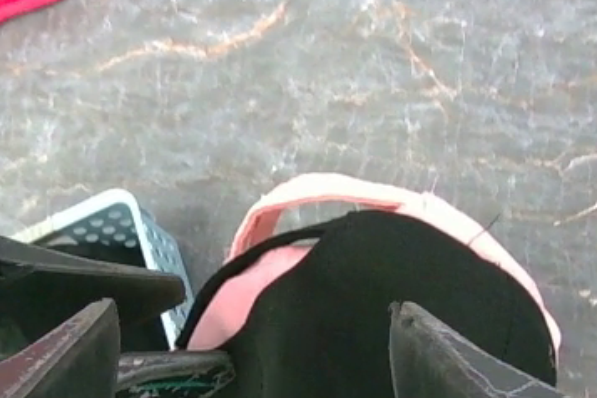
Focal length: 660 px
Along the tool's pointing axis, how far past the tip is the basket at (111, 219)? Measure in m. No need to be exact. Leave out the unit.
0.23
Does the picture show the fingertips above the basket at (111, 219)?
no
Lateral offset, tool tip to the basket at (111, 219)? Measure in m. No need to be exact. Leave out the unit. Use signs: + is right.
-0.10
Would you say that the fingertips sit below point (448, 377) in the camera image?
no
